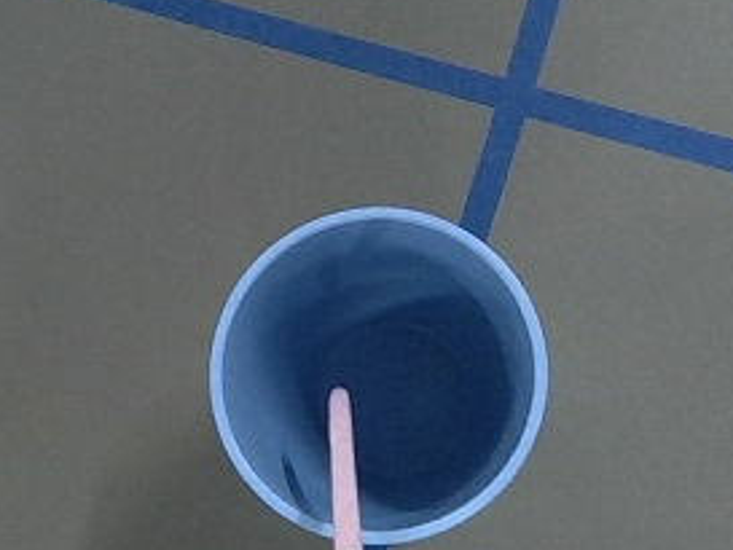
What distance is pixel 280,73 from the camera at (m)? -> Maybe 0.413 m.
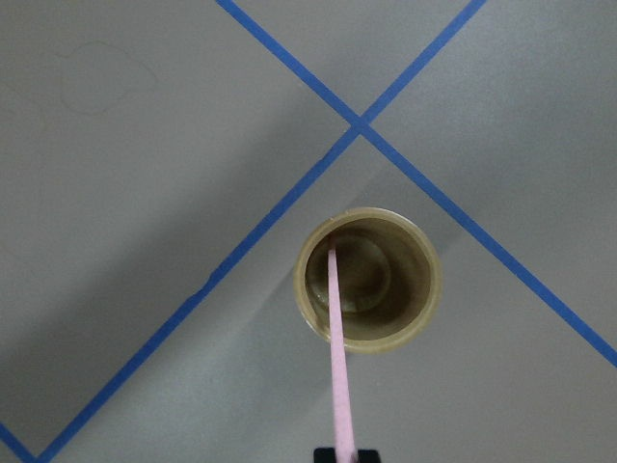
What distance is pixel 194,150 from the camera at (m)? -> Maybe 0.385 m.
